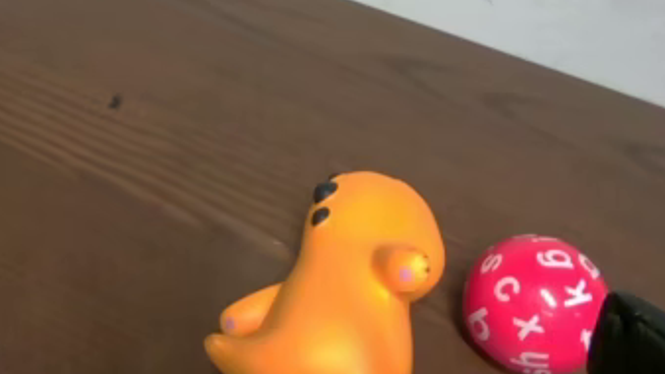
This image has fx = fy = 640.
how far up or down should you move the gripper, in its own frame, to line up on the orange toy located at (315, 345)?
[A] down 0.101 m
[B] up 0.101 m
[A]
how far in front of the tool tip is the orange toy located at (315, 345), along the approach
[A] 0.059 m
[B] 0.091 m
[B]
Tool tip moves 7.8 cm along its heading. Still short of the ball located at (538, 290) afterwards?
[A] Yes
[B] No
[A]
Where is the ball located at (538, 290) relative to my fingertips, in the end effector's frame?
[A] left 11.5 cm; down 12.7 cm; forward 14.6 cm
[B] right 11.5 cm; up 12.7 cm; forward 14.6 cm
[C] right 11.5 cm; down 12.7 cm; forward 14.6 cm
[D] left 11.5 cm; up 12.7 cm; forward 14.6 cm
[C]
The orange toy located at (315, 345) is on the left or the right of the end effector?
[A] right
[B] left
[A]
